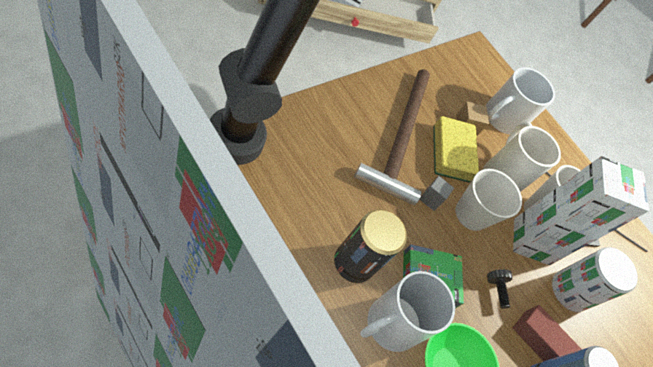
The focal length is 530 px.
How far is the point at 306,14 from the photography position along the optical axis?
23.75 inches

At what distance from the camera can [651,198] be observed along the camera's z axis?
202.9cm

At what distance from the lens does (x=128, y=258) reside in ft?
2.09

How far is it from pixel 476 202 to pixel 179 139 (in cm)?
62.1

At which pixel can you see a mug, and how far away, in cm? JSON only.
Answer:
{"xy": [519, 161], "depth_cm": 88.3}

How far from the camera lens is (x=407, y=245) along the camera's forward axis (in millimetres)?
848

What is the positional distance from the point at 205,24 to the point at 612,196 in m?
1.44

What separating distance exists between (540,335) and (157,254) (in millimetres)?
589

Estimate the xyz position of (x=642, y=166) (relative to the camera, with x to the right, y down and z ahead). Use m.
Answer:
(1.248, -0.068, 2.105)

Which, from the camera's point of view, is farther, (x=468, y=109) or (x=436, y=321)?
(x=468, y=109)

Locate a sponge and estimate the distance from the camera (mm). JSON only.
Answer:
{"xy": [455, 149], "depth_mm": 935}

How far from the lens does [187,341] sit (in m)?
0.52

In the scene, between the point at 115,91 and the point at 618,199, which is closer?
the point at 115,91

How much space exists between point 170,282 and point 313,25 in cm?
160.1

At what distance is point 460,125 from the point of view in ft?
3.17

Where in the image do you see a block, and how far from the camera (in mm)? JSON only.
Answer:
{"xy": [544, 334], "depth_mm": 798}

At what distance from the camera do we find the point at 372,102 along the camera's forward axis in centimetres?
97.6

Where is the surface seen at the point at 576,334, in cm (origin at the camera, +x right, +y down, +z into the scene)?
(40.5, 24.4, 86.2)

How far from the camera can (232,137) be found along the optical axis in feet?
2.60

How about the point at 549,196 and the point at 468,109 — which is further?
the point at 468,109

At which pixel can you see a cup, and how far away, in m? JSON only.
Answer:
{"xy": [492, 196], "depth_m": 0.908}
